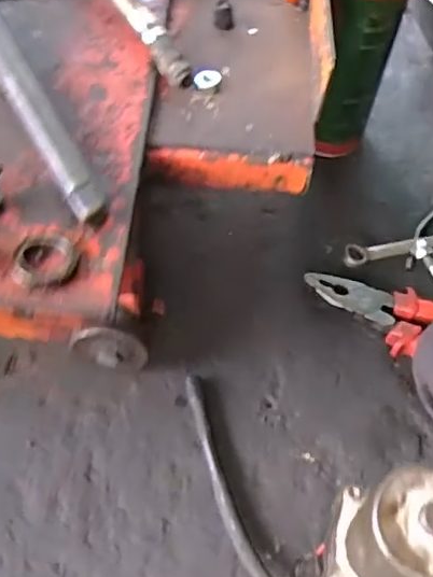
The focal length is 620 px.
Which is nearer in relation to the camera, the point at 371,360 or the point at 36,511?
the point at 36,511

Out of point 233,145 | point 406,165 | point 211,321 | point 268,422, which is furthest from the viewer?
point 406,165

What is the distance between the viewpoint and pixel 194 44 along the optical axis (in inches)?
14.77

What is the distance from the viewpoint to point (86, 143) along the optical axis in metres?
0.31

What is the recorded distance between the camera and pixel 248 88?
0.36 m

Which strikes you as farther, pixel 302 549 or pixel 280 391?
pixel 280 391

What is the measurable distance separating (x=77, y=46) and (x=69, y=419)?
0.746 ft

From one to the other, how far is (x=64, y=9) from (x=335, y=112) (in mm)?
233

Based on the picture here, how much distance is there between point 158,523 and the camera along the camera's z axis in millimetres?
369

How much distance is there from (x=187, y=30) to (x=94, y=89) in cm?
8.2

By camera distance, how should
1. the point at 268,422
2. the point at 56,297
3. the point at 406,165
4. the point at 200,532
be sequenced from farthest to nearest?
the point at 406,165 → the point at 268,422 → the point at 200,532 → the point at 56,297

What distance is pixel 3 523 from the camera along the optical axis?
0.36 metres

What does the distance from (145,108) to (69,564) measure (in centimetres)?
26.0

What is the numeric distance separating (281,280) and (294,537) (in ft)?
0.64

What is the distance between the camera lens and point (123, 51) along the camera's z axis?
1.182 ft

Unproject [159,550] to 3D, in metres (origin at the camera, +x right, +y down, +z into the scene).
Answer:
(-0.033, 0.155, 0.359)

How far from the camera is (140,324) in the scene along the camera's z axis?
396mm

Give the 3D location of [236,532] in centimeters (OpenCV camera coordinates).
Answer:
(1.2, 14.3, 35.7)

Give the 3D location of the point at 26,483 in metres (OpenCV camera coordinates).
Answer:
(-0.118, 0.121, 0.378)

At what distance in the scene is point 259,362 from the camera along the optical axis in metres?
0.44

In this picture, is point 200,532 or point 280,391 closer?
point 200,532

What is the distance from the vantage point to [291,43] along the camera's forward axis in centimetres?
38.7
